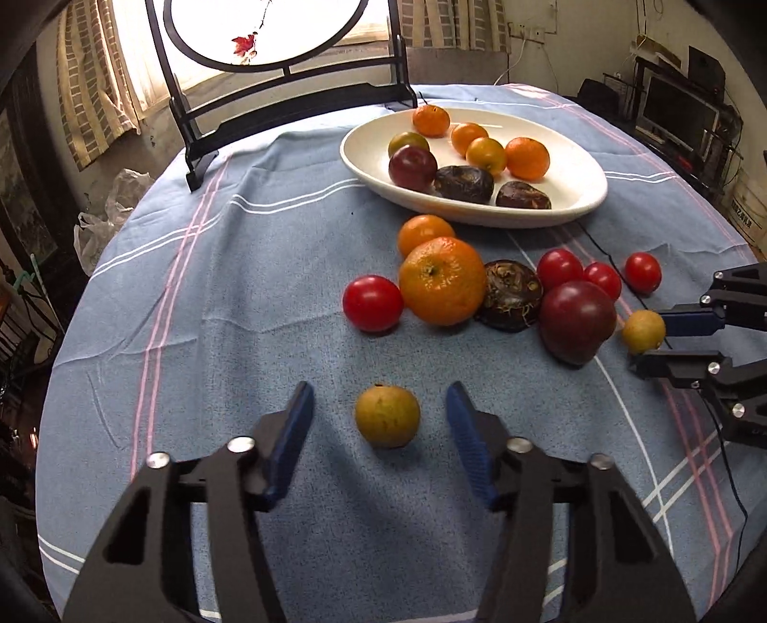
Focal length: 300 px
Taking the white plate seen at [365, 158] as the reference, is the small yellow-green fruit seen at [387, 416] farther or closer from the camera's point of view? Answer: Closer
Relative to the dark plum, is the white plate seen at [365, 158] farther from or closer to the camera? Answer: Farther
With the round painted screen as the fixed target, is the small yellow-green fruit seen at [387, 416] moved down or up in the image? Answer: Up
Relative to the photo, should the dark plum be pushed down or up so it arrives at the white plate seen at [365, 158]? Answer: Up
